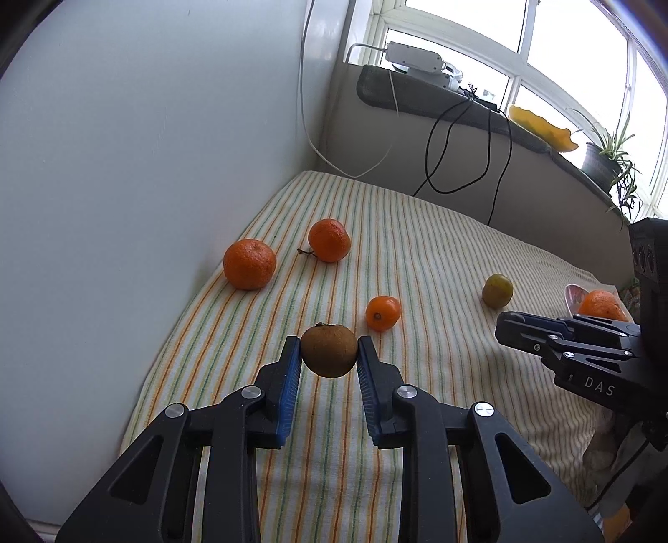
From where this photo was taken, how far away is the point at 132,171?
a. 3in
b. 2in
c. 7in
a.

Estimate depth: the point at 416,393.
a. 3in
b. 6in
a.

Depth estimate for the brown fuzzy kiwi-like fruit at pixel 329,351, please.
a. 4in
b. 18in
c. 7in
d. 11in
a.

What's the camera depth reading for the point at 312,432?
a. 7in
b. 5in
b.

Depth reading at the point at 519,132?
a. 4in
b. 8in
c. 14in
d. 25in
c.

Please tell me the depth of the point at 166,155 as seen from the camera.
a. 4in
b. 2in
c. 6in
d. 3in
a.

